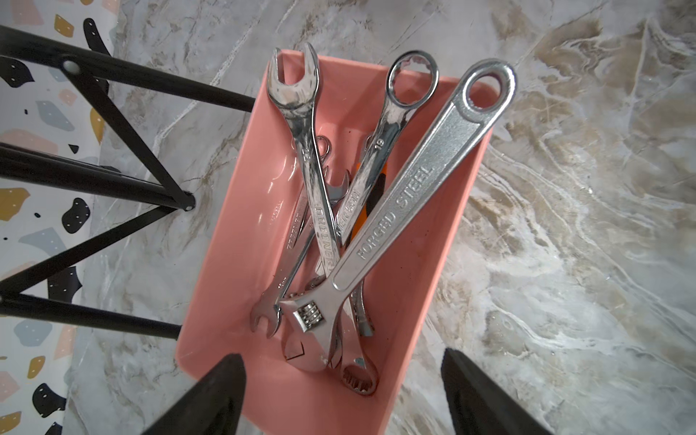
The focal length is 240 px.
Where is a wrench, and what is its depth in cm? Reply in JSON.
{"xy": [462, 123], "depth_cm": 13.0}
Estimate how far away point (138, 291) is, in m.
0.309
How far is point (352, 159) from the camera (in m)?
0.236
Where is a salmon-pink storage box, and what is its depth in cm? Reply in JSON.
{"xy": [298, 402], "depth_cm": 17.2}
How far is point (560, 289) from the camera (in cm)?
18.6
